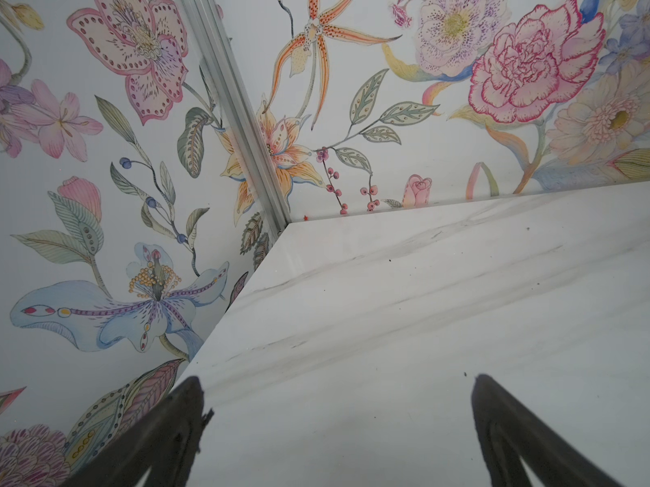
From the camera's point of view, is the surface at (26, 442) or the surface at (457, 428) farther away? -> the surface at (26, 442)
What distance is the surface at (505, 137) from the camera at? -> roughly 16 inches
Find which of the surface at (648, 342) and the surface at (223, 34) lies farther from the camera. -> the surface at (223, 34)
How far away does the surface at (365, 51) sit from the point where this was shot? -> roughly 16 inches
